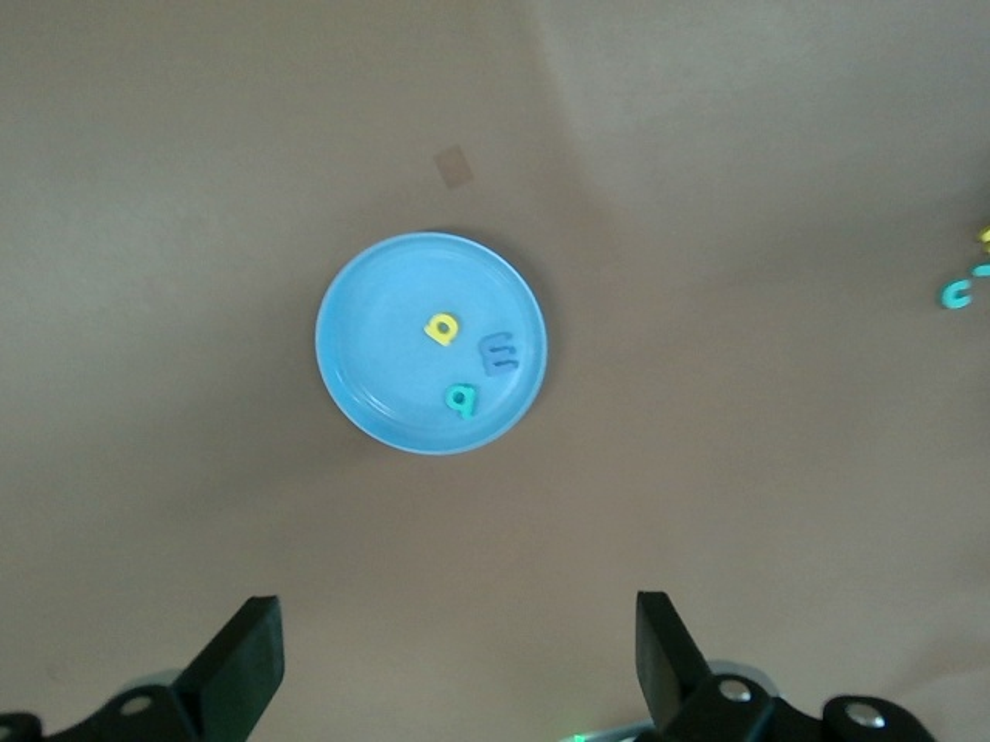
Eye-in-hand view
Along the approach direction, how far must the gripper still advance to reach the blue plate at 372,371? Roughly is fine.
38 cm
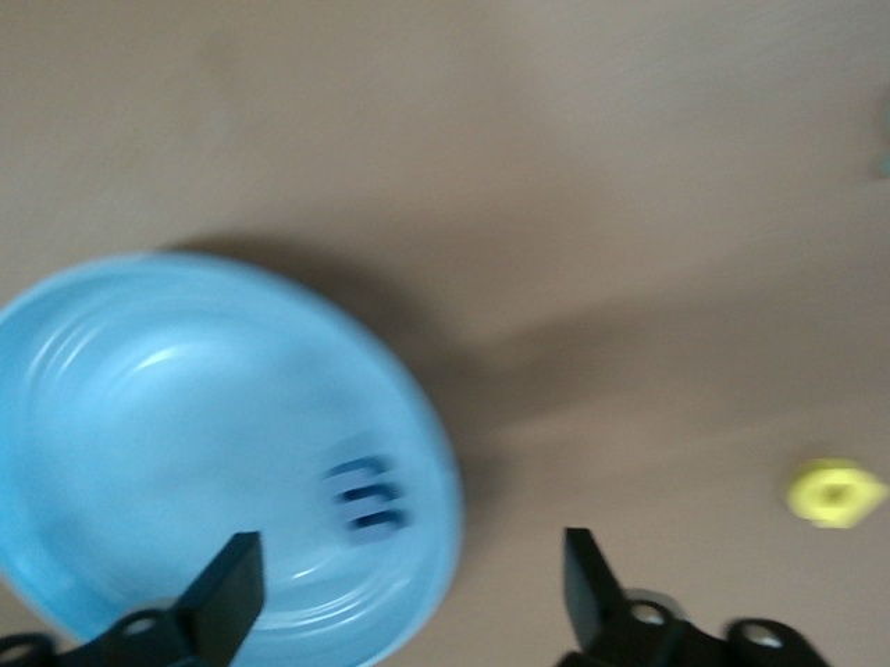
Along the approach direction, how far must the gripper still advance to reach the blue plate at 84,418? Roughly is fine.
6 cm
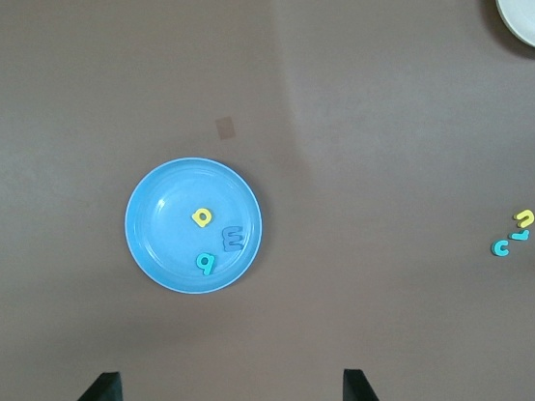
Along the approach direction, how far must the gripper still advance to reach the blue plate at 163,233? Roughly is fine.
40 cm
